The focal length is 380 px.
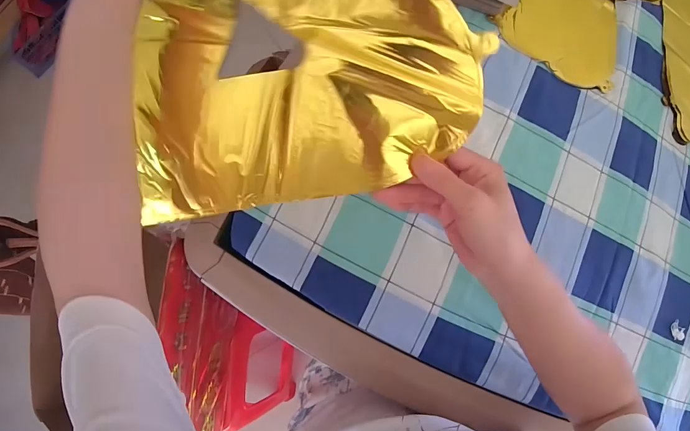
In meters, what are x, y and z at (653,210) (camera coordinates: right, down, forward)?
(0.412, -0.001, 0.394)

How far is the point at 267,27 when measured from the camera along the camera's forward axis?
9.48 inches

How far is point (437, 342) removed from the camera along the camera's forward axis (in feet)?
1.301

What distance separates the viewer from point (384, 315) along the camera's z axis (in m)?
0.404

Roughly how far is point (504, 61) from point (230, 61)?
358mm

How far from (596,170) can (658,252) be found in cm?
15.2

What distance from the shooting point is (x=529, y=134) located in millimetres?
424

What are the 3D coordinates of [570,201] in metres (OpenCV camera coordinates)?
(0.276, -0.015, 0.411)

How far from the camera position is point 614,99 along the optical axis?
0.423m

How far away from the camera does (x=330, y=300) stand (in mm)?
410

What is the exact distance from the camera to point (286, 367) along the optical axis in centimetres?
99.1

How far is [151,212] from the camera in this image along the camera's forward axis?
318 mm

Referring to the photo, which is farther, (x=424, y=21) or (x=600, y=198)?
(x=600, y=198)

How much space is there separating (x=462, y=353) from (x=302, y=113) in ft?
0.993

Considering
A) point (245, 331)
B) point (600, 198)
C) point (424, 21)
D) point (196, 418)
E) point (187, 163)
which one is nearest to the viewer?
point (424, 21)

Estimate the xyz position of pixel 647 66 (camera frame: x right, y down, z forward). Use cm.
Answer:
(46.6, -23.4, 42.6)

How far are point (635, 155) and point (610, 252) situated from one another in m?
0.147

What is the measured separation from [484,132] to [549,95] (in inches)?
4.37

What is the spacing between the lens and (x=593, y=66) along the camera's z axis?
0.429 meters

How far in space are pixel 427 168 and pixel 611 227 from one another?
0.310 metres

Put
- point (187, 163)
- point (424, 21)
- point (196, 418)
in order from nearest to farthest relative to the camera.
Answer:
point (424, 21) → point (187, 163) → point (196, 418)

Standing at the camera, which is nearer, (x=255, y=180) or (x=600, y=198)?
(x=255, y=180)
